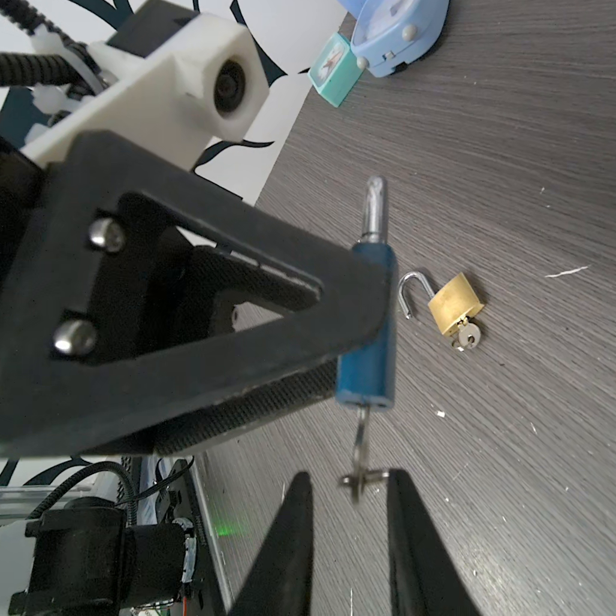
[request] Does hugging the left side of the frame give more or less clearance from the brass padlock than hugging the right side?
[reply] more
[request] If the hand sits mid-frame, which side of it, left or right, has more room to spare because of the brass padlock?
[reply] left
